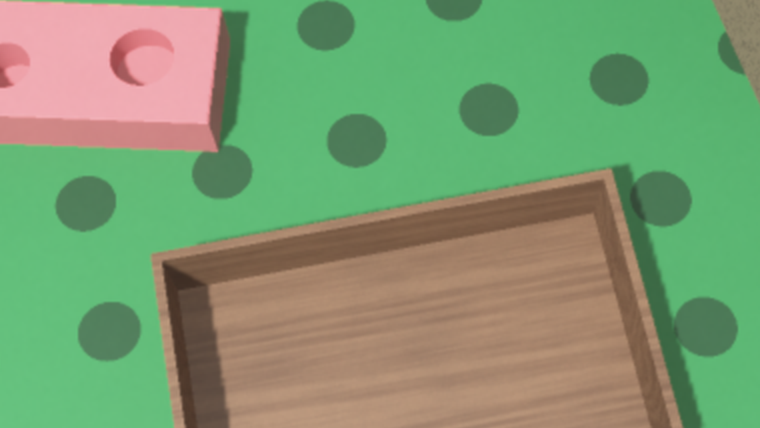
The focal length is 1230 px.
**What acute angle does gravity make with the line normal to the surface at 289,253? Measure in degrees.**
~90 deg

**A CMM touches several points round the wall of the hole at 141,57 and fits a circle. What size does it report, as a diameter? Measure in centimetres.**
~1.8 cm

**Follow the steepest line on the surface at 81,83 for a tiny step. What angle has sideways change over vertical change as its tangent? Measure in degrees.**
~90 deg

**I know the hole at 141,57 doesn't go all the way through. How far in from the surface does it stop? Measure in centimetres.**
~0.9 cm

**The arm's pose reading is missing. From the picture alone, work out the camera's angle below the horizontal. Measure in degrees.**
~66 deg

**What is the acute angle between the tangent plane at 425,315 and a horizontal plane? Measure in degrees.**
~0 deg

